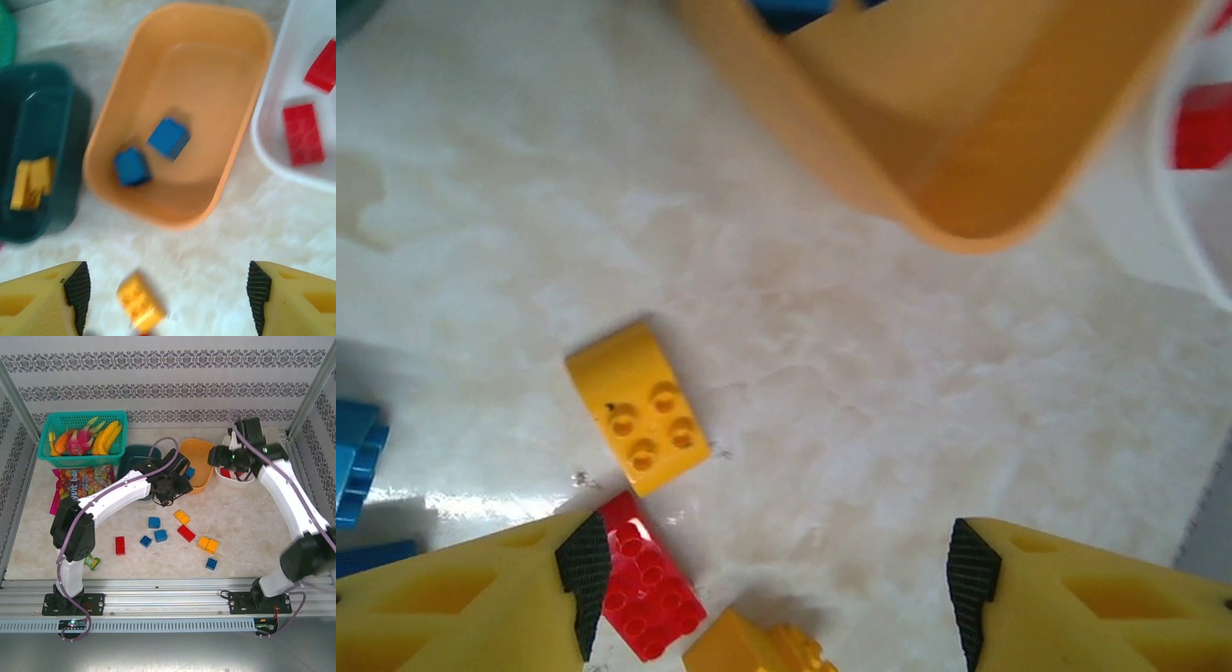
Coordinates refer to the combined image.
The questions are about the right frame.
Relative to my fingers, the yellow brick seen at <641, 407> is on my left.
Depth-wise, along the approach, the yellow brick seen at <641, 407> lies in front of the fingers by 96 millimetres.
